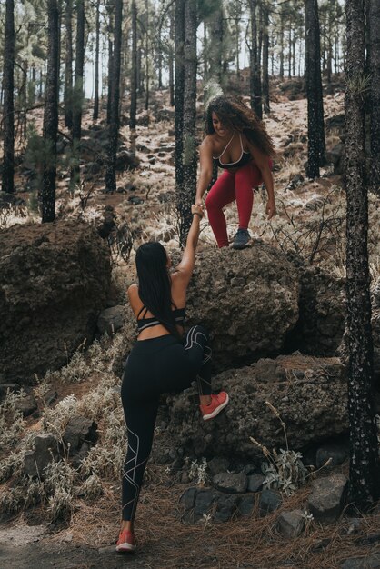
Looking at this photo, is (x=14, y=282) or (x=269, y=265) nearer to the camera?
(x=269, y=265)

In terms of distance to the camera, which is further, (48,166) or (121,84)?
(121,84)

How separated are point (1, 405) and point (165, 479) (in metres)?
2.72

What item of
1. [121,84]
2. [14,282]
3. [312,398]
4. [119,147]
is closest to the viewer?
[312,398]

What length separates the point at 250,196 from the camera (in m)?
5.16

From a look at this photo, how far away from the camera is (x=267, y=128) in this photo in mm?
25281

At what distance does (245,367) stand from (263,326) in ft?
1.39

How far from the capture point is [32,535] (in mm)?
4152

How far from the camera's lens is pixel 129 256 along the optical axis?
10.0 meters

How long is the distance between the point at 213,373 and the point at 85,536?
1.90 metres

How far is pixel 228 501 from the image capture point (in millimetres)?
4039

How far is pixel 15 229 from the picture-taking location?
25.8 feet

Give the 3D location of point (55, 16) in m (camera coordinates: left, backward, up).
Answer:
(2.73, -10.55, 5.42)

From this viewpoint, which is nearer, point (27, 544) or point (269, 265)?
point (27, 544)

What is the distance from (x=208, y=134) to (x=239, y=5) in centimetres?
2226

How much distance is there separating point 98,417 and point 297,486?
2.46 m

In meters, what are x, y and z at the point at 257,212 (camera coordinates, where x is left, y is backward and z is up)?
(-1.43, -11.02, 1.53)

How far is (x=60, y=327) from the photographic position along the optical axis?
7.51 meters

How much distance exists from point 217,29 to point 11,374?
12652 mm

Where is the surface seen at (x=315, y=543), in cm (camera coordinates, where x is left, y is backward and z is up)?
(-82, -340, -169)

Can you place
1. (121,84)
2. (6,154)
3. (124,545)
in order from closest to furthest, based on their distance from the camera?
(124,545) < (6,154) < (121,84)

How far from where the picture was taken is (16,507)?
4562 mm

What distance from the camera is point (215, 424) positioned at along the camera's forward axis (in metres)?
4.50
